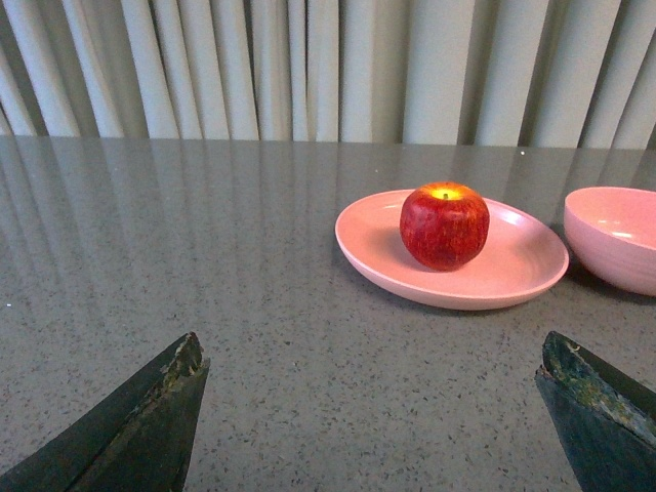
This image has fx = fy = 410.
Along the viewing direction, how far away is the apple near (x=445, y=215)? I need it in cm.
30.8 cm
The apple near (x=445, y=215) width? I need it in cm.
6.8 cm
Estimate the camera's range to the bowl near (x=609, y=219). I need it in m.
0.382 m
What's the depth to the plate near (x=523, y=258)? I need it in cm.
36.0 cm
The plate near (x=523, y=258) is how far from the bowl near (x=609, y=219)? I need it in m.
0.102 m
